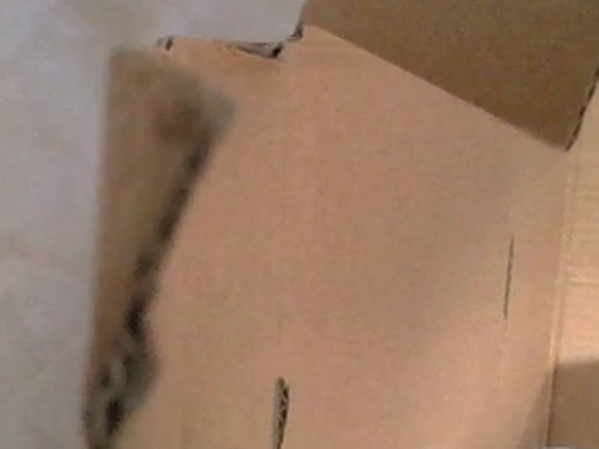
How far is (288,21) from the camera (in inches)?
13.16

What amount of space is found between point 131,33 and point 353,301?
162 millimetres

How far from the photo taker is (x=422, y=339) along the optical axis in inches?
7.61

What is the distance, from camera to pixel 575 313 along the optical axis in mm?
295

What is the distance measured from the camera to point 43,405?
20.4cm

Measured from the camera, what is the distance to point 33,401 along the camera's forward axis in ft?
0.663

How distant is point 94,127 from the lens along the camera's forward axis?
0.250 m

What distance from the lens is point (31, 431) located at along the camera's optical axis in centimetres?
19.9

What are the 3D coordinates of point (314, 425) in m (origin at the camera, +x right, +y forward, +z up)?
(0.002, 0.146, -0.036)

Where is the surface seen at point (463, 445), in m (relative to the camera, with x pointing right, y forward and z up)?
(0.046, 0.237, -0.063)

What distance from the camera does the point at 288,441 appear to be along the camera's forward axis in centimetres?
13.6

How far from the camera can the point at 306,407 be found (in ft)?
0.463

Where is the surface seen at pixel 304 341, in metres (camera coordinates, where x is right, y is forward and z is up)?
(0.000, 0.136, -0.020)
